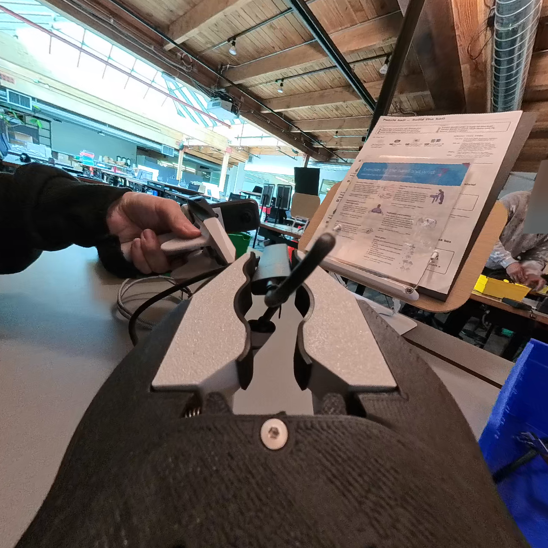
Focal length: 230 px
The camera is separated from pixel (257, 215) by 13 inches.
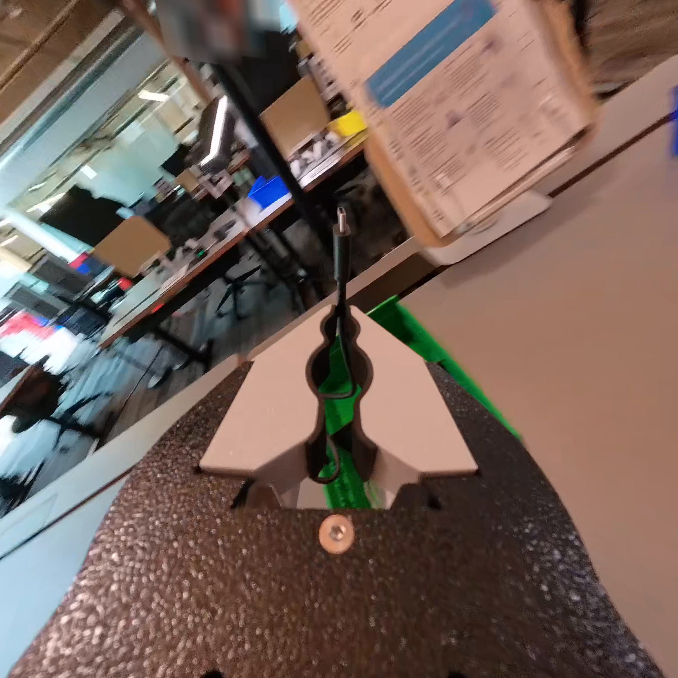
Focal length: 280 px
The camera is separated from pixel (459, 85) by 17 inches.
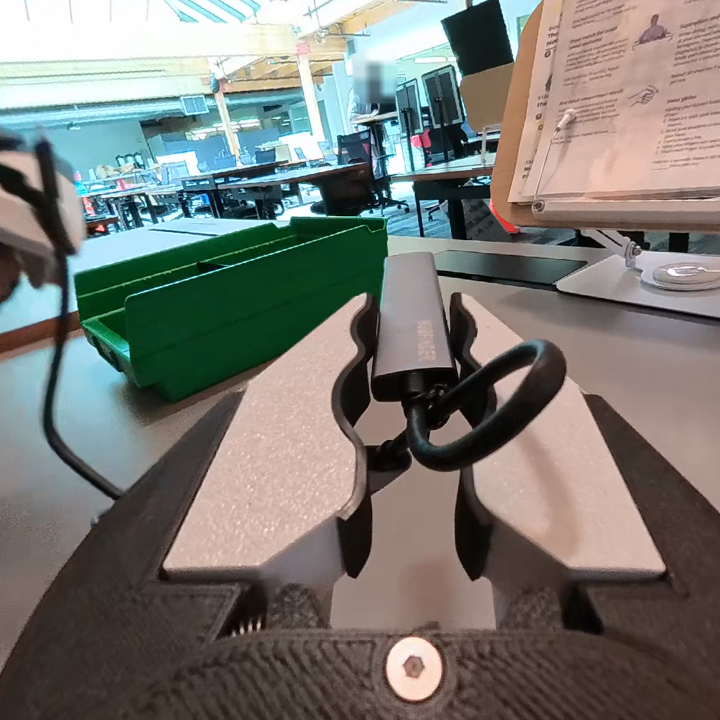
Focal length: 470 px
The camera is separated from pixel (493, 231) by 114 inches.
